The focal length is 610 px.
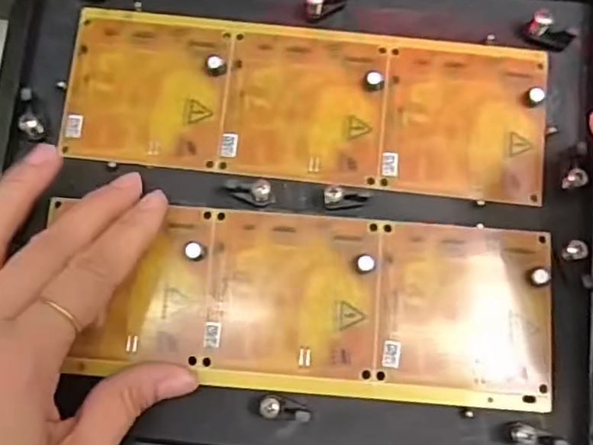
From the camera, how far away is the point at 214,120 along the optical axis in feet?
0.892

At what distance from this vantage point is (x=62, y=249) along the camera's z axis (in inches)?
8.85

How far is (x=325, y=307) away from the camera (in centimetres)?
25.5

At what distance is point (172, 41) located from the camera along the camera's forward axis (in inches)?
10.87

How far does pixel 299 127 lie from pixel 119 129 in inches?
3.15

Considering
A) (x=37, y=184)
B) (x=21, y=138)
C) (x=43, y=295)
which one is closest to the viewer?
(x=43, y=295)

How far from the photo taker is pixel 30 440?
0.197m

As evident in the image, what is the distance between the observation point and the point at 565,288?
0.853ft

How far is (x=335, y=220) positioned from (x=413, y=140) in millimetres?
51

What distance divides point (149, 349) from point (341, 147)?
119mm

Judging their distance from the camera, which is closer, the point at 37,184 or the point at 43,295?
the point at 43,295

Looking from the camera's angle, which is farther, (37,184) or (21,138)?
(21,138)

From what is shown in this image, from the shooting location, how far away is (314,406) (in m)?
0.252

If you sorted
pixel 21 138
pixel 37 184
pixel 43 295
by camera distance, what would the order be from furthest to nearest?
1. pixel 21 138
2. pixel 37 184
3. pixel 43 295

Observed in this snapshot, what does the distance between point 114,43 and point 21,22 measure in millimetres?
40

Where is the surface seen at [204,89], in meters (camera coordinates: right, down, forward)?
(-0.041, -0.060, 0.274)

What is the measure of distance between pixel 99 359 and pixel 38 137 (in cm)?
10.0

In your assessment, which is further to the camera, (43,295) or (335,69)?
(335,69)

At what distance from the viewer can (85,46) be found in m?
0.275

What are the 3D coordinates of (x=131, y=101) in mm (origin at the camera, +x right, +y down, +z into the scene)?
(-74, -55, 273)

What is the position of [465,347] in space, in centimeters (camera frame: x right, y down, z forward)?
(7.0, 5.2, 25.2)

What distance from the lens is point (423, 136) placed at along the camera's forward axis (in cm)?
27.2

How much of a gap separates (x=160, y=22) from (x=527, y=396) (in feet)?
0.739
